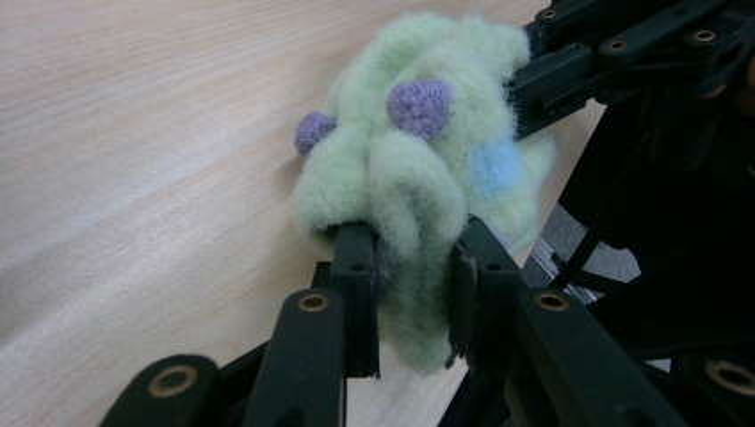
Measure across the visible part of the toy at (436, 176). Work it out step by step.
Physical size ≈ 7.3 cm
Opposite edges: (325, 99), (528, 240)
Size in the image = √((528 - 325)² + (240 - 99)²) = 247 px
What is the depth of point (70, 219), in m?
0.096
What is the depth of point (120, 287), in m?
0.096
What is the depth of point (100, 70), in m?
0.115
